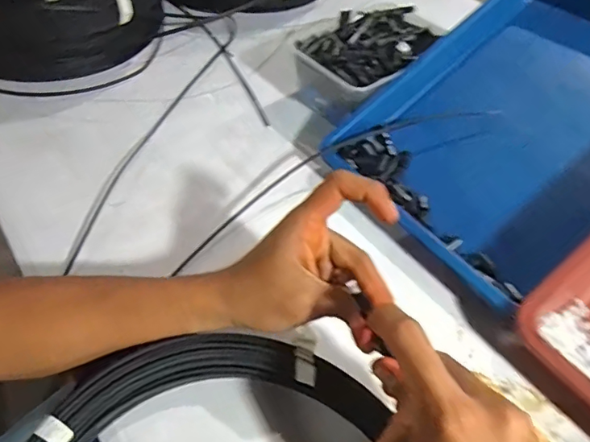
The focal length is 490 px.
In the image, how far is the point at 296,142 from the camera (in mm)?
540

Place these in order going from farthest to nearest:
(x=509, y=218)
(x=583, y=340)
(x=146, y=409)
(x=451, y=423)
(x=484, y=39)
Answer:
(x=484, y=39) → (x=509, y=218) → (x=583, y=340) → (x=146, y=409) → (x=451, y=423)

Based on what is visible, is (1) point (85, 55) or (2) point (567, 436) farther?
(1) point (85, 55)

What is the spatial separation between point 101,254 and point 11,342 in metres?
0.11

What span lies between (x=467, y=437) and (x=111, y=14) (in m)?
0.54

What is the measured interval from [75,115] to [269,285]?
354 mm

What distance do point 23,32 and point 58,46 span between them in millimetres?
40

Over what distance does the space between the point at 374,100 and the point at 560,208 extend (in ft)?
0.63

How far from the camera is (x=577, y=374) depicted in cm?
36.6

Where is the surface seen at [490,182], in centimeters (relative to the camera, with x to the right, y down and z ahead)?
(18.2, -3.8, 48.4)

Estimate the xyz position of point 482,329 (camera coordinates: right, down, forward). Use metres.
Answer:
(0.148, 0.086, 0.420)

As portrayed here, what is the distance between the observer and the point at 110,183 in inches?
18.32

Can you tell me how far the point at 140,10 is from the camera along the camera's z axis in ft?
1.85

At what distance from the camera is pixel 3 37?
1.727 feet

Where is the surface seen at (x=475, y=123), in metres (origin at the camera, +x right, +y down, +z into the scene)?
(0.177, -0.099, 0.503)

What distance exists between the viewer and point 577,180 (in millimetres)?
471

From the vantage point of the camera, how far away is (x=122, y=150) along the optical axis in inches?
19.66

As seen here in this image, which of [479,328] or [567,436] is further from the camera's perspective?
[479,328]

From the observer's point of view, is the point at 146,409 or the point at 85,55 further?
the point at 85,55

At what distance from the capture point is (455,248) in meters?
0.46

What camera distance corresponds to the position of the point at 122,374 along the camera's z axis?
0.32m

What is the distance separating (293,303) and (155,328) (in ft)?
0.33

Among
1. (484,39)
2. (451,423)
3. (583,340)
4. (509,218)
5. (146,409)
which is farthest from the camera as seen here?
(484,39)
